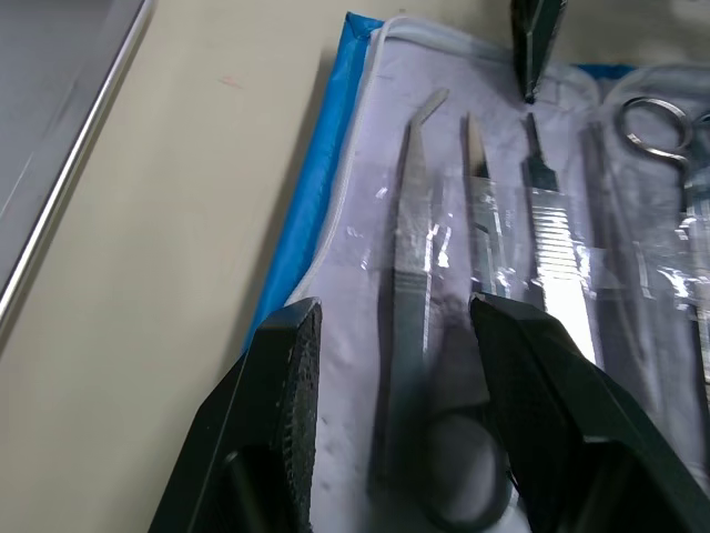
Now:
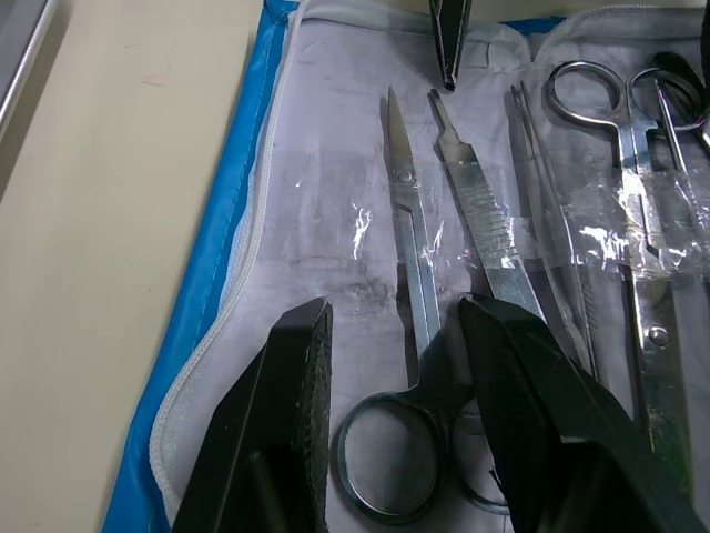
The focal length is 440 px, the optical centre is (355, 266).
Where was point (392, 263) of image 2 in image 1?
[466, 281]
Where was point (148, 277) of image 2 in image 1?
[229, 270]
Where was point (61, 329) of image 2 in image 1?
[142, 310]
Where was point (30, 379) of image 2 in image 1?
[111, 354]
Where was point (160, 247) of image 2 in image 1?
[242, 242]
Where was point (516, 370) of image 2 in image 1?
on the gripper
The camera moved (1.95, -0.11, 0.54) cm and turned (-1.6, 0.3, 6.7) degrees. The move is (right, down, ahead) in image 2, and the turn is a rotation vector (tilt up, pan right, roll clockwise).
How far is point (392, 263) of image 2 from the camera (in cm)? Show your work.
Match in image 1: (466, 281)
Lens distortion: small
With the camera's turn undone = (466, 281) rotated by (1.6, -0.3, -6.7) degrees = (464, 256)
Disparity in x = 464 − 392 = 72 px
Pixels from centre = 464 − 355 = 109 px
Depth = (focal length × move right − pixels from centre × move ahead) ÷ disparity = (440 × 1.95 − 109 × 0.54) ÷ 72 = (858 − 58.86) ÷ 72 = 799.14 ÷ 72 = 11.1 cm
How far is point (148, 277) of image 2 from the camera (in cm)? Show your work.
Match in image 1: (229, 270)
Lens distortion: small
With the camera's turn undone = (229, 270) rotated by (1.6, -0.3, -6.7) degrees = (227, 273)
Disparity in x = 227 − 148 = 79 px
Pixels from centre = 227 − 355 = -128 px
Depth = (focal length × move right − pixels from centre × move ahead) ÷ disparity = (440 × 1.95 − (-128) × 0.54) ÷ 79 = (858 − (-69.12)) ÷ 79 = 927.12 ÷ 79 = 11.7 cm
